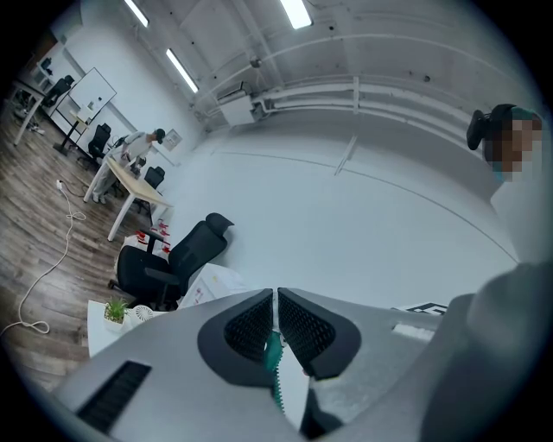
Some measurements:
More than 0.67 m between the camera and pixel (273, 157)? yes
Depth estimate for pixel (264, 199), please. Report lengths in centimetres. 132.4 cm
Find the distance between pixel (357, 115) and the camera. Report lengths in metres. 1.525 m
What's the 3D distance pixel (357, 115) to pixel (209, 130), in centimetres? 427.6 cm
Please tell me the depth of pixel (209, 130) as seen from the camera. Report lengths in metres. 3.589 m
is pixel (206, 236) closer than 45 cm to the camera no
